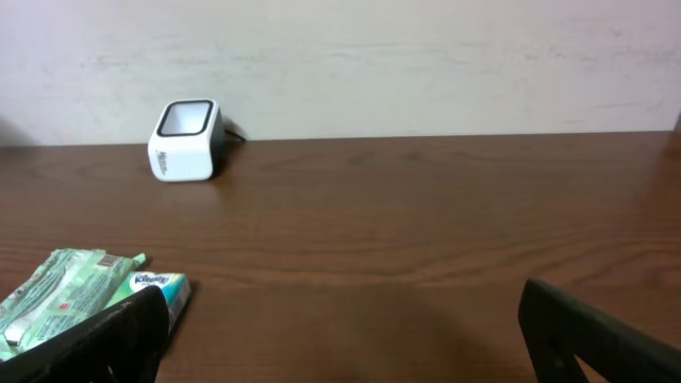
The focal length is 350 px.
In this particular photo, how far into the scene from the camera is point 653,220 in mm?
374

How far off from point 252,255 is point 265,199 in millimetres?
108

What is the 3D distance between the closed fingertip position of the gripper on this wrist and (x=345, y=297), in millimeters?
219

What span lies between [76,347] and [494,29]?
0.58m

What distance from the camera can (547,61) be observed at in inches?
20.51

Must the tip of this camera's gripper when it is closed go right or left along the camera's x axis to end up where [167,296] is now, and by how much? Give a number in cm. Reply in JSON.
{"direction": "left", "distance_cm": 13.8}

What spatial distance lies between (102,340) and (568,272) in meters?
0.36

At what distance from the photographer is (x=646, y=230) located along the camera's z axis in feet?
1.19

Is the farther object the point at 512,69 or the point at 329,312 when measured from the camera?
the point at 512,69

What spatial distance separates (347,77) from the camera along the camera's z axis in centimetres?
54.7

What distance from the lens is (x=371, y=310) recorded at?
292 millimetres

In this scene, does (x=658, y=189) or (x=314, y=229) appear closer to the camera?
(x=314, y=229)

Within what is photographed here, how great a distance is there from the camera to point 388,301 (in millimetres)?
298

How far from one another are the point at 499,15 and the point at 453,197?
281mm

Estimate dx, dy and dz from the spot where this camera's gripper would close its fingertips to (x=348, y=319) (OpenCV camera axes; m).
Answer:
(0.009, 0.072, 0.190)

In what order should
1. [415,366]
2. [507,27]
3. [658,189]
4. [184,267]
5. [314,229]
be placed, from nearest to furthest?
[415,366], [184,267], [314,229], [658,189], [507,27]

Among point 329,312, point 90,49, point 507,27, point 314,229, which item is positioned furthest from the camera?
point 90,49

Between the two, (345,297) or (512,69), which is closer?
(345,297)

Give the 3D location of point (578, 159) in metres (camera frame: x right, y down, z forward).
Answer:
(0.354, -0.046, 0.502)

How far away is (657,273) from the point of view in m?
0.31

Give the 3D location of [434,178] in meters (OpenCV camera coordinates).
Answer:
(0.133, -0.016, 0.474)

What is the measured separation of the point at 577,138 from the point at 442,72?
0.820 ft

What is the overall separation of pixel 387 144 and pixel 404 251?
0.27 metres

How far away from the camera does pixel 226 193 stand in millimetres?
467

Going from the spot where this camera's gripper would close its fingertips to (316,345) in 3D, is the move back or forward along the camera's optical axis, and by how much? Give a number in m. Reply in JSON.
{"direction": "forward", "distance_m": 0.171}

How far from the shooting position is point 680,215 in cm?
38.1

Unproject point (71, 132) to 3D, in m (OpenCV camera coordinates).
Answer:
(-0.482, -0.105, 0.621)
